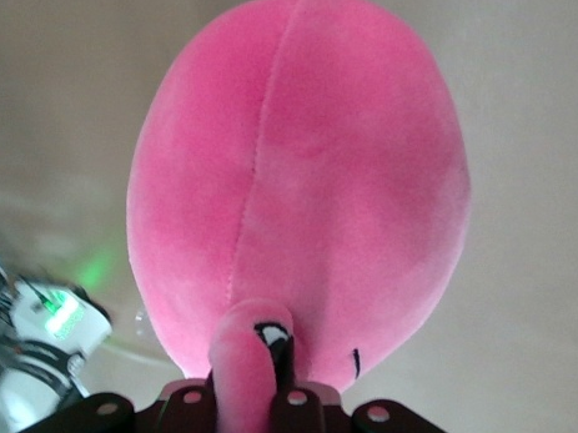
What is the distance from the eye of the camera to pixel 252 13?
17.0 centimetres

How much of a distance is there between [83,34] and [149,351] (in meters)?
0.802

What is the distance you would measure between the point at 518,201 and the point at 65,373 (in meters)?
0.842

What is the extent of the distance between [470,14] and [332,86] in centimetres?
31.7

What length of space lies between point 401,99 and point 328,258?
0.059m

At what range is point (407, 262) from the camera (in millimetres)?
161

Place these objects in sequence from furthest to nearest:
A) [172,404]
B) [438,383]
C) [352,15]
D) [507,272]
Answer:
[438,383] > [507,272] > [352,15] > [172,404]

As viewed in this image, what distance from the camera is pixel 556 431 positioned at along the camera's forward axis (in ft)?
2.831

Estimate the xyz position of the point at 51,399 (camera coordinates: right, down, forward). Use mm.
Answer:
(-439, 339, 900)

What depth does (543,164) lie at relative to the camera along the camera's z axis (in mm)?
489

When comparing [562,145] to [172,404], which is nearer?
[172,404]

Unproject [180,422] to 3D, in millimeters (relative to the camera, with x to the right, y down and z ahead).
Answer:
(-24, 46, 110)

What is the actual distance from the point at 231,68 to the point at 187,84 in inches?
0.63

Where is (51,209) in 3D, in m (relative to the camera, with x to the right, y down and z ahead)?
(-0.405, -0.013, 0.822)

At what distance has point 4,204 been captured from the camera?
0.855 metres

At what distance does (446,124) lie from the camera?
171 millimetres

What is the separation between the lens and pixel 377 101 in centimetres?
15.7

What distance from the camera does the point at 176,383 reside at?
0.127m

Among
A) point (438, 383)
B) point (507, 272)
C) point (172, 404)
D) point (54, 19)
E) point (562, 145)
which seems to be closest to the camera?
point (172, 404)

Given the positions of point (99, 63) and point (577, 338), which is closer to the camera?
point (99, 63)

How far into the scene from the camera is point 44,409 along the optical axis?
888 millimetres

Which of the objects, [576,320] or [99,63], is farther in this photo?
[576,320]
